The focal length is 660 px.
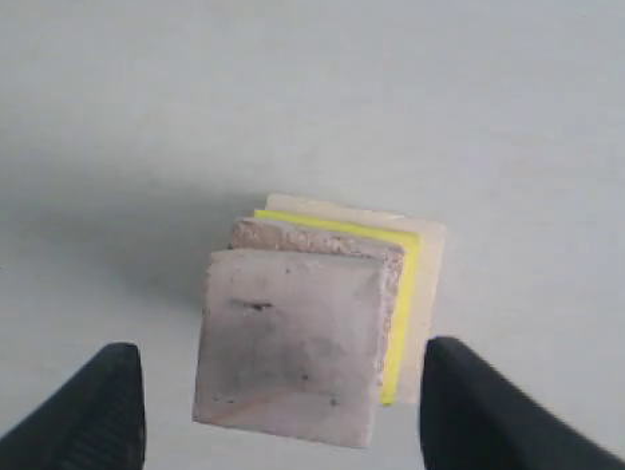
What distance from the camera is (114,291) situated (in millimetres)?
398

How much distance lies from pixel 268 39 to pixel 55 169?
155 mm

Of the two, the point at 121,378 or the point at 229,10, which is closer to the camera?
the point at 121,378

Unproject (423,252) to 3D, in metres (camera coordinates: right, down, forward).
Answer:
(0.047, 0.007, 0.286)

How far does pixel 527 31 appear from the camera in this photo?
1.163 feet

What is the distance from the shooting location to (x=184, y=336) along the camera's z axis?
39.0 centimetres

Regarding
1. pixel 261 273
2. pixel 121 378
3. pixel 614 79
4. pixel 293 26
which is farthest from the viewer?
pixel 293 26

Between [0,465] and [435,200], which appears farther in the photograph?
[435,200]

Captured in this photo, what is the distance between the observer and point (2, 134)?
16.07 inches

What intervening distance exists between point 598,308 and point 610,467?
29.7cm

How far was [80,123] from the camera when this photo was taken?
399mm

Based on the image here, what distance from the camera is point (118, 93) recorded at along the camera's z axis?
1.293ft

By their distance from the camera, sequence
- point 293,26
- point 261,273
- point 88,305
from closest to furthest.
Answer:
1. point 261,273
2. point 293,26
3. point 88,305

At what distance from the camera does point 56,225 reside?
403 mm

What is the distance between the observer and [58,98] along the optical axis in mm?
401

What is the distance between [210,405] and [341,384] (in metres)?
0.030

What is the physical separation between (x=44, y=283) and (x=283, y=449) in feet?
0.581

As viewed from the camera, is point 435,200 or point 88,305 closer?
point 435,200

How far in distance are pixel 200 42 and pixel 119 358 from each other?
313mm

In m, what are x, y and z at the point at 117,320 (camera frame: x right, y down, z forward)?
(-0.119, 0.052, 0.397)

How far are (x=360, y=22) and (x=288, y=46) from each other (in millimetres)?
43

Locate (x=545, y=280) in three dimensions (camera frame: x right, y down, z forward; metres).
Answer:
(0.121, 0.023, 0.357)

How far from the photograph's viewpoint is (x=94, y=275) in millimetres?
400
